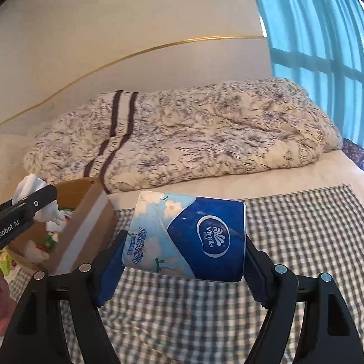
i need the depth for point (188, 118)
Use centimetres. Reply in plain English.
Depth: 75.7 centimetres.
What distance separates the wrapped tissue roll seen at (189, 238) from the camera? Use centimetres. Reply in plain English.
Estimated at 9.4 centimetres.
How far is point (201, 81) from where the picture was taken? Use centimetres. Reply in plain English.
Maybe 106.7 centimetres.
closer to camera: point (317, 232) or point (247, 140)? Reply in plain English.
That would be point (317, 232).
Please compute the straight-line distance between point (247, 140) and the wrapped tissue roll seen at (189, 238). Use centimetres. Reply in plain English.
Around 51.9 centimetres, point to point.
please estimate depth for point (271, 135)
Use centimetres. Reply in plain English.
I'd estimate 51.9 centimetres.
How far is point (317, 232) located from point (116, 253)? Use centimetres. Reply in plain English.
They're about 39.9 centimetres apart.
